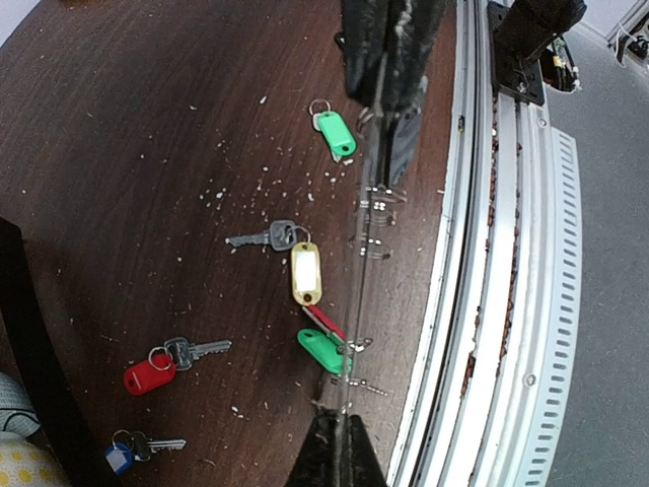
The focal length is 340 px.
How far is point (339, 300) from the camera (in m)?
0.255
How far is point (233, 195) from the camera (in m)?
0.268
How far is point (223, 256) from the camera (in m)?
0.255
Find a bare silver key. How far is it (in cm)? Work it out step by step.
Position in the image: (280, 235)
Endpoints: (240, 235), (296, 235)
Size in the image = 296 - 240 = 56 px
True size ≈ 4.4 cm
Distance from the camera = focal length × true size / size in the image = 340 × 4.4 / 56 = 26.7 cm
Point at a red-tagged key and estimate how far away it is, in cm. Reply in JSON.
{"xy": [143, 377], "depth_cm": 22.2}
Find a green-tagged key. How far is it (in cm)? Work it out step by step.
Position in the image: (314, 340)
Endpoints: (304, 330), (342, 367)
Size in the image = √((342 - 304)² + (367 - 330)²) = 53 px
True size ≈ 3.8 cm
Distance from the camera = focal length × true size / size in the image = 340 × 3.8 / 53 = 24.4 cm
